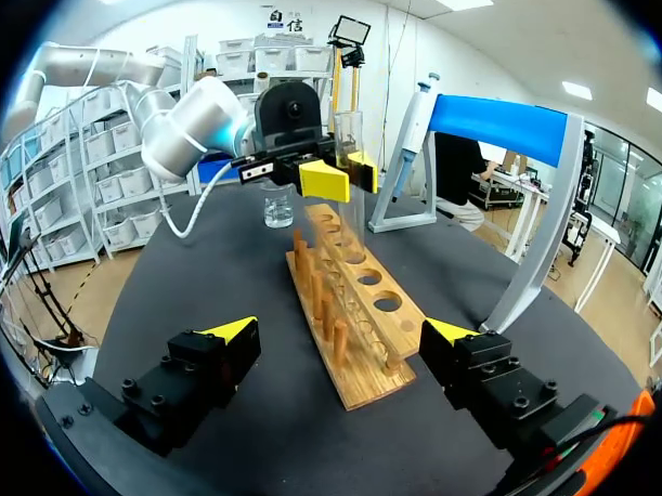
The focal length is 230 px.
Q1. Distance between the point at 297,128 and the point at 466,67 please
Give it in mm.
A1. The estimated distance from the point at 466,67 to the point at 297,128 is 3829 mm.

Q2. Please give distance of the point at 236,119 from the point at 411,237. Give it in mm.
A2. Going straight from the point at 236,119 to the point at 411,237 covers 363 mm.

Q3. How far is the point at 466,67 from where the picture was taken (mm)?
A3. The distance between the camera and the point at 466,67 comes out to 2160 mm.

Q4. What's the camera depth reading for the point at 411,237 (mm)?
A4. Along the camera's viewing axis, the point at 411,237 is 417 mm out.

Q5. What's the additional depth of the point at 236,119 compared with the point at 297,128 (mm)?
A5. How much farther the point at 236,119 is than the point at 297,128 from the camera: 57 mm.

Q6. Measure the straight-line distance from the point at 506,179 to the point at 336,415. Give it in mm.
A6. In the real scene, the point at 506,179 and the point at 336,415 are separated by 1847 mm, point to point.

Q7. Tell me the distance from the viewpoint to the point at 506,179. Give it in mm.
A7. The scene depth at the point at 506,179 is 1284 mm.

